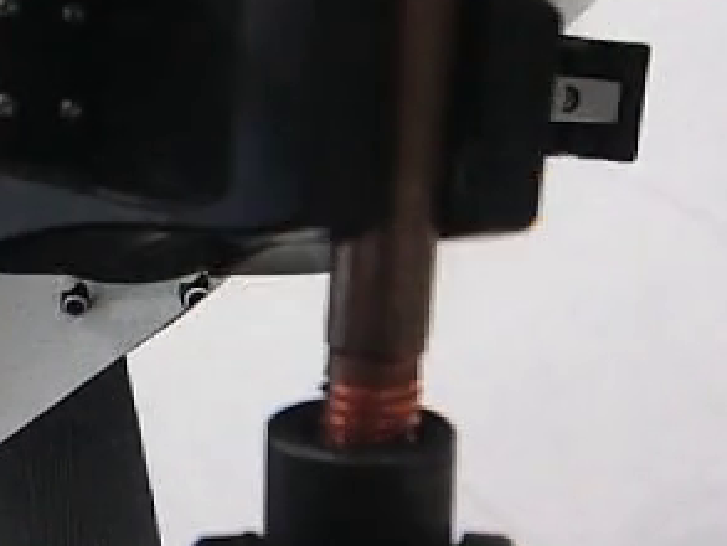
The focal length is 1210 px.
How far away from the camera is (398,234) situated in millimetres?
103

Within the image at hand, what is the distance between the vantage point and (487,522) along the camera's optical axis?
482 mm

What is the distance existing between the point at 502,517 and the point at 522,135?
39.0 cm

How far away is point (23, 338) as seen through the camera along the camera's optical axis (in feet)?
8.39

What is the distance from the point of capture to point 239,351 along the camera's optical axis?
654mm

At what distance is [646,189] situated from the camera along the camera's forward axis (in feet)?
1.85

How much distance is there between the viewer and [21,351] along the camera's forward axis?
8.263 feet

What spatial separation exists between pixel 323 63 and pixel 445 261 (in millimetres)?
512

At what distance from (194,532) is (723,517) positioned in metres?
0.25

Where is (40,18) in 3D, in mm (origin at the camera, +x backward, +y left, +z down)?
(-139, 37, -29)

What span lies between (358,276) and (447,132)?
0.01 metres

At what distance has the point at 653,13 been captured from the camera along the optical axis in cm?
65.8

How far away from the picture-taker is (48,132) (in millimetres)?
143

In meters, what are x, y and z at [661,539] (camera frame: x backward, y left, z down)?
(-0.434, -0.104, 0.093)

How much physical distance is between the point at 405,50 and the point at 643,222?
465 millimetres

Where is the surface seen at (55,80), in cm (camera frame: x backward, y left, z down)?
(-14.1, 3.6, -2.2)

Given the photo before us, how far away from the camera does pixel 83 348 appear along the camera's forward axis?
7.791 feet
